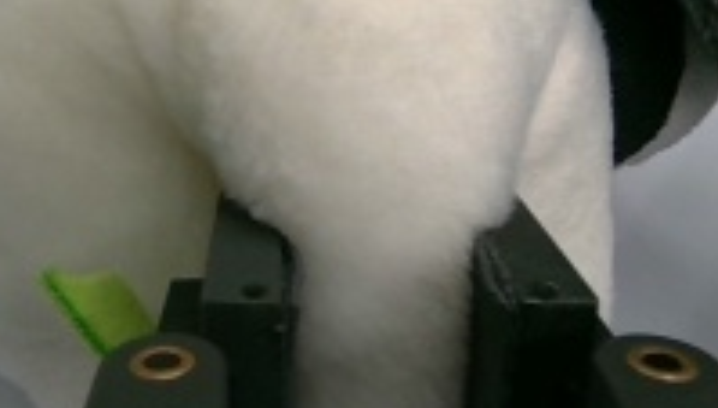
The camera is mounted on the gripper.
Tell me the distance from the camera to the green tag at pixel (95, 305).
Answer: around 11.2 cm
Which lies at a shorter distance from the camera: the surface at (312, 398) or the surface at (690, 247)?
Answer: the surface at (312, 398)
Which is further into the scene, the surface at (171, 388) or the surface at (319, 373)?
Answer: the surface at (319, 373)
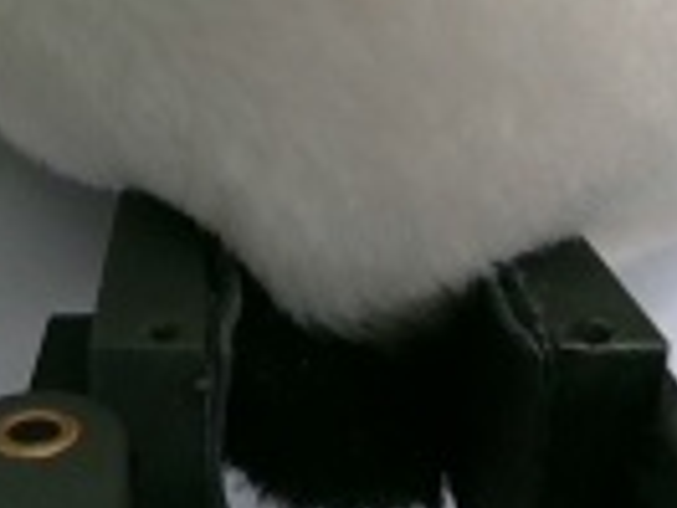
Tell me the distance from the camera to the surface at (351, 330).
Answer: around 9.4 cm
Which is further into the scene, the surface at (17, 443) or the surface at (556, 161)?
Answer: the surface at (556, 161)
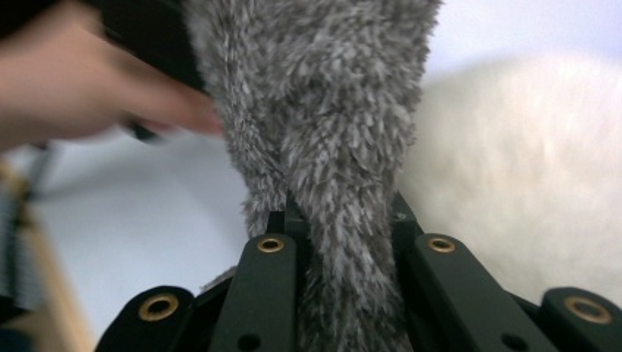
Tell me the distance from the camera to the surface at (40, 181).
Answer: around 28.1 cm
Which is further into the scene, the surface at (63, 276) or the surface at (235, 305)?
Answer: the surface at (63, 276)
